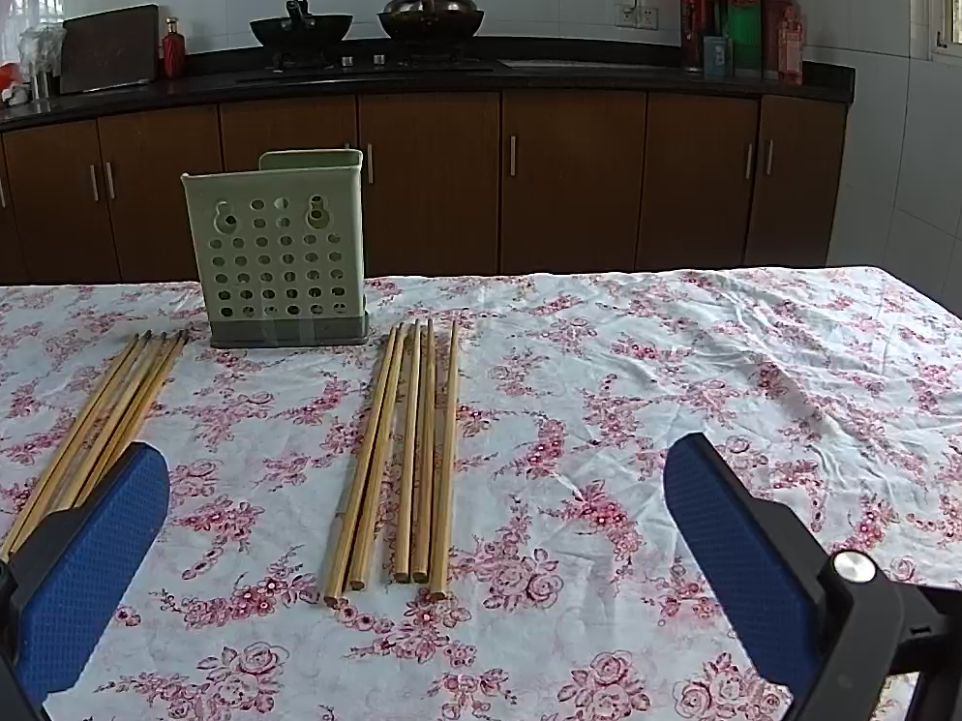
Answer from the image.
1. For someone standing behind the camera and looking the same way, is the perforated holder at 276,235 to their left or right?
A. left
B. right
A
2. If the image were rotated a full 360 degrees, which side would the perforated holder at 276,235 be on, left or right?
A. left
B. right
A
